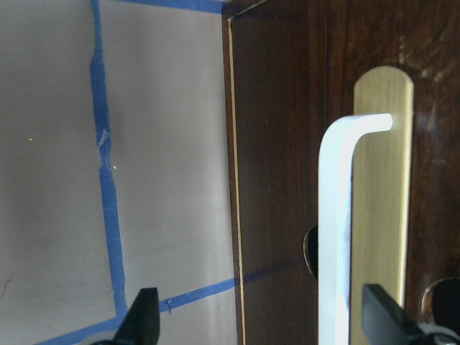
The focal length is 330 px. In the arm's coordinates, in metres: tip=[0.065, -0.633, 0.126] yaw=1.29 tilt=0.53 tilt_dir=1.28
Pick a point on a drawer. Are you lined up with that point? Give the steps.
Drawer: at (287, 144)
Going straight down, the gripper lands at: (167, 229)
Error right in the image ~ 0.057 m
Error up in the image ~ 0.069 m
Image right, in the arm's axes = (cos(yaw), sin(yaw)) = (cos(1.29), sin(1.29)) = (0.277, 0.961)
Image up, in the arm's axes = (-sin(yaw), cos(yaw)) = (-0.961, 0.277)
Move = error right * image right + error up * image up = 0.057 * (0.277, 0.961) + 0.069 * (-0.961, 0.277) = (-0.051, 0.074) m
New position = tip + move = (0.065, -0.633) + (-0.051, 0.074) = (0.014, -0.559) m
Distance to move = sqrt((-0.051)**2 + 0.074**2) = 0.090 m
Lined up (within 0.02 m)? 0.090 >= 0.02, so no
